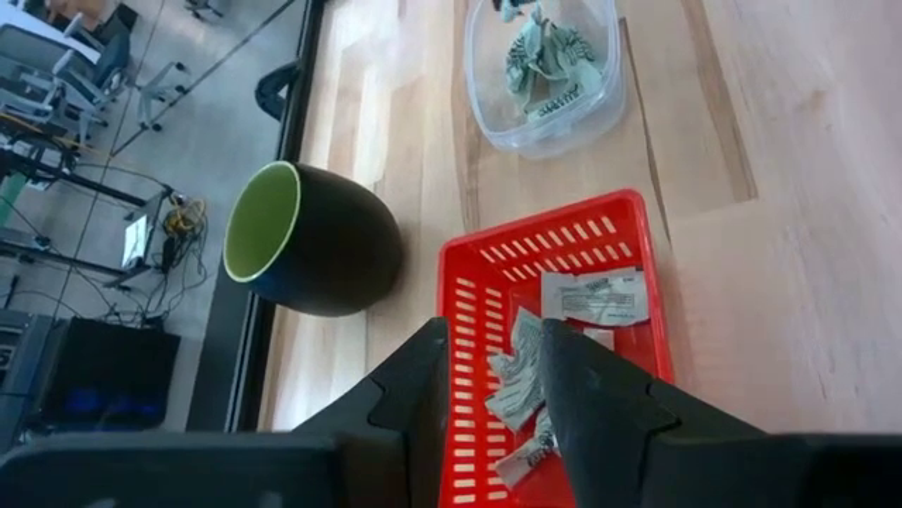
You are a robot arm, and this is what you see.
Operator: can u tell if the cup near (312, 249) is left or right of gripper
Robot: left
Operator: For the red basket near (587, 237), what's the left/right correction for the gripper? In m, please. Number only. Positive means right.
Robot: +0.057
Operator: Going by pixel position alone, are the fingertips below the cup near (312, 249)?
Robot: yes
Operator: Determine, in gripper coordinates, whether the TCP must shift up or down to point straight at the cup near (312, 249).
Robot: down
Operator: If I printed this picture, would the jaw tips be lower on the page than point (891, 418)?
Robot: no
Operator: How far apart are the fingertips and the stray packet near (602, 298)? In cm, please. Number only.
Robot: 15.1
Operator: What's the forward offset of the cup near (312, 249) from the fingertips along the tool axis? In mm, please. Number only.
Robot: 170
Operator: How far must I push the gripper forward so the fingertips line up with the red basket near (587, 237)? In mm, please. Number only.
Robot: 127
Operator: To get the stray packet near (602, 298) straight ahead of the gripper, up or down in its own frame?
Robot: down
